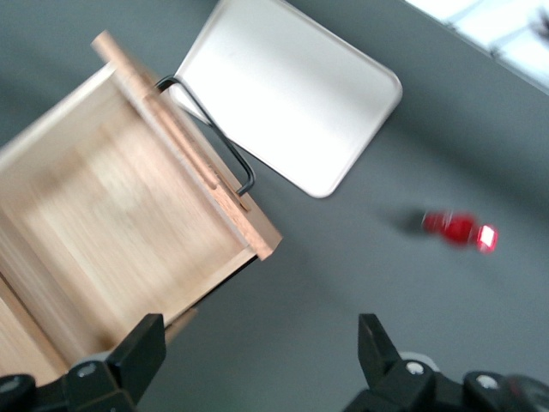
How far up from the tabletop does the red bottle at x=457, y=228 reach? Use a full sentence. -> As it sits, the red bottle at x=457, y=228 is 17.3 cm tall.
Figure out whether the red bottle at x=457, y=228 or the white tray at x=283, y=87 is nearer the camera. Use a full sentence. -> Of the white tray at x=283, y=87 and the red bottle at x=457, y=228, the one in front from the camera's view is the red bottle.
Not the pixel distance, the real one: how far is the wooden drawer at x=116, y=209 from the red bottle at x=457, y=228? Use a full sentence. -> The direct distance between the wooden drawer at x=116, y=209 and the red bottle at x=457, y=228 works out to 49.4 cm.
